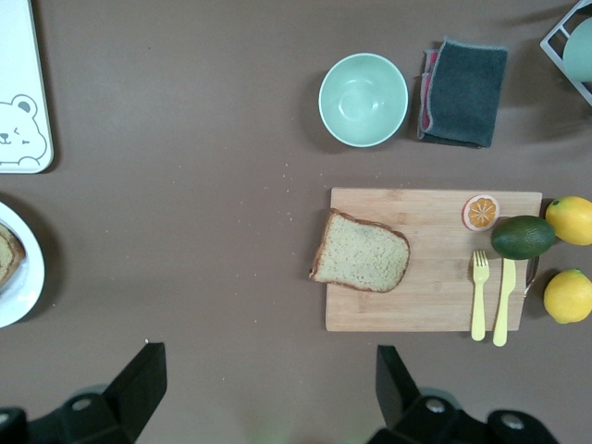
which way to nudge the arm for the green bowl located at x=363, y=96, left or right
Tell me briefly.
Easy: right.
How far forward along the approach axis does the green bowl sit relative to the gripper's fingertips, in centimetres? Answer in a sentence.
It's 37.1 cm.
Up or down from the gripper's aim in the wrist cam: how far to the green bowl, in centimetres? Answer in a sentence.
Offset is 19.9 cm up.
